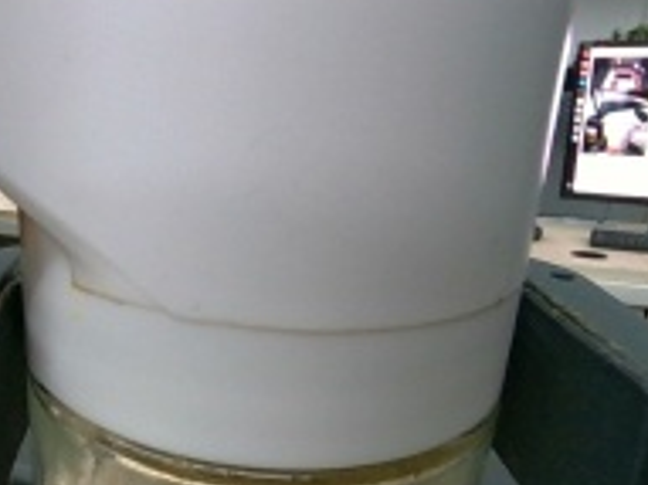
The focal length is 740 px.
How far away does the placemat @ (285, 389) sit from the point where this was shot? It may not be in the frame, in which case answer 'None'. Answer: None
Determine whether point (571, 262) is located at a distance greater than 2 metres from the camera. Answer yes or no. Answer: no
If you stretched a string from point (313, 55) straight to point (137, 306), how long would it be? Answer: 0.026 metres
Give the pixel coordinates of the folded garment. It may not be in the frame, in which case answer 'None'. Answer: None
